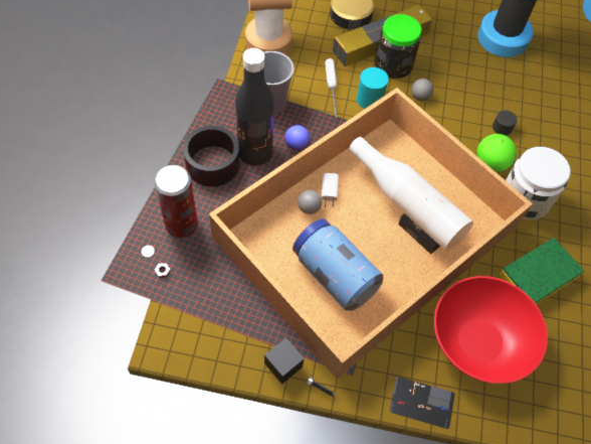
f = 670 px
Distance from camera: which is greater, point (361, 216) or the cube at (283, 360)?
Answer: Point (361, 216) lies farther out.
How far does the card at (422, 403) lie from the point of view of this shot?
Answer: Approximately 95.3 cm.
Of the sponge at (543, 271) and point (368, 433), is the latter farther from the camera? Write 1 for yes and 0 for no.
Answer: 1
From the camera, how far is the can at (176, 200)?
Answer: It's 97.0 cm away.
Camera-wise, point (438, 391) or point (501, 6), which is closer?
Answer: Point (438, 391) is nearer.
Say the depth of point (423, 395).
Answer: 95.8 cm.
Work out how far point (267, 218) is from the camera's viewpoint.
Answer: 109.1 cm from the camera.
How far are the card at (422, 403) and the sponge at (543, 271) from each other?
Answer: Somewhere around 28.5 cm.
